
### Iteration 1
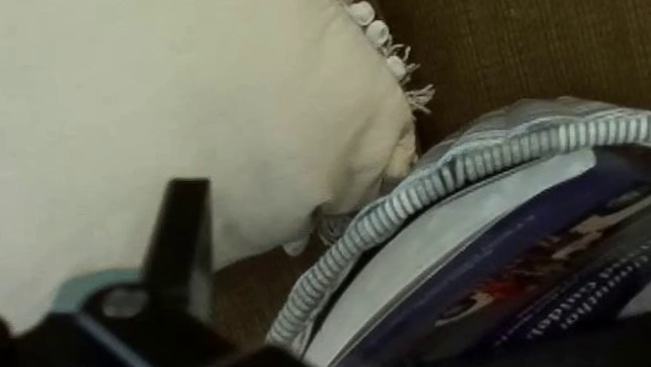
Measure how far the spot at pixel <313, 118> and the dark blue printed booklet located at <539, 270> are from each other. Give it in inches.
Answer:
About 5.1 inches.
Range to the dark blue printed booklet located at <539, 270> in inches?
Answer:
About 17.0 inches.
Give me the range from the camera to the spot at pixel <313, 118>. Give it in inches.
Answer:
About 18.0 inches.
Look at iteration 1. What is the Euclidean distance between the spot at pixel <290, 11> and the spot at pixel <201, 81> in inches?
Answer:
About 2.3 inches.
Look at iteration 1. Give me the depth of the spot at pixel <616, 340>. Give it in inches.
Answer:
About 20.2 inches.

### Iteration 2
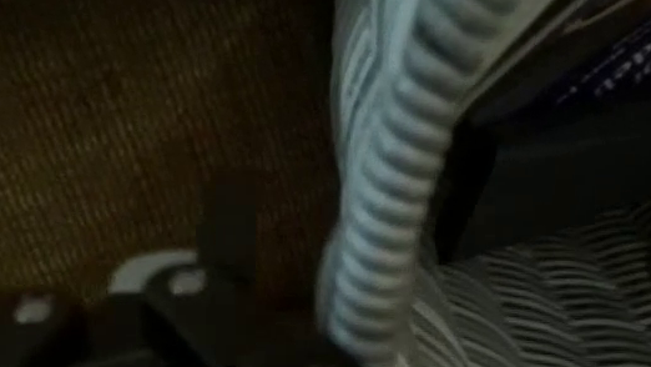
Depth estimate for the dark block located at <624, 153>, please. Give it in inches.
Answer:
About 11.5 inches.
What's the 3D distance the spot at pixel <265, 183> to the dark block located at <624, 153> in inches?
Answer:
About 5.8 inches.

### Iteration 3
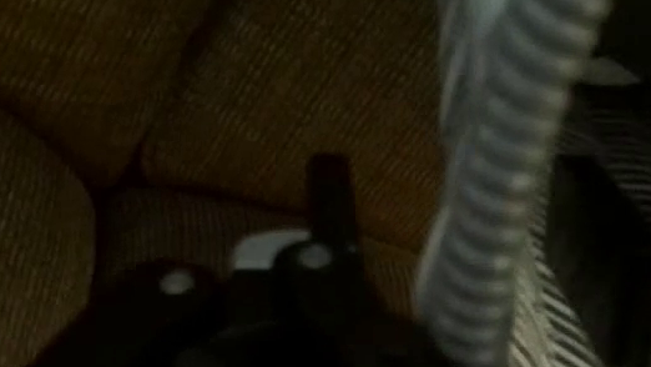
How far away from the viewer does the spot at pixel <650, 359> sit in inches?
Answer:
About 5.1 inches.
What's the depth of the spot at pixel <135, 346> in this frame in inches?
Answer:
About 4.1 inches.

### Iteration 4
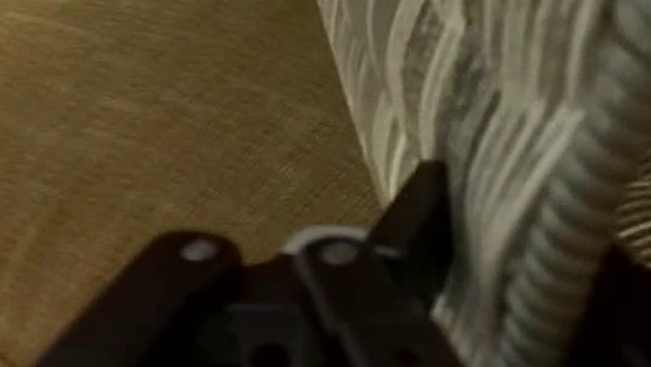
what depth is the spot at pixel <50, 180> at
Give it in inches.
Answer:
About 21.1 inches.
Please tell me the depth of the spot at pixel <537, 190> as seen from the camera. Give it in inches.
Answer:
About 4.6 inches.
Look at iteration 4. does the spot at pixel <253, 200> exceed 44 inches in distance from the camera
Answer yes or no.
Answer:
No.
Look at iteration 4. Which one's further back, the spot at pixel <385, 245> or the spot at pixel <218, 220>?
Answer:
The spot at pixel <218, 220>.
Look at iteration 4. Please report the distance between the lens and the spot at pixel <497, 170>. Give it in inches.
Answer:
About 5.0 inches.
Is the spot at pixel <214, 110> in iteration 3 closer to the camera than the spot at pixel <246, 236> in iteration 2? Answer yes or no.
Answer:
No.
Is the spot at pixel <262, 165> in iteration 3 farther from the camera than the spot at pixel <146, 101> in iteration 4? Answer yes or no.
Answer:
No.
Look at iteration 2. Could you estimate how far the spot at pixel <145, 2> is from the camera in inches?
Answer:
About 13.4 inches.
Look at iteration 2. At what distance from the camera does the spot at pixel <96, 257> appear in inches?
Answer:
About 14.9 inches.
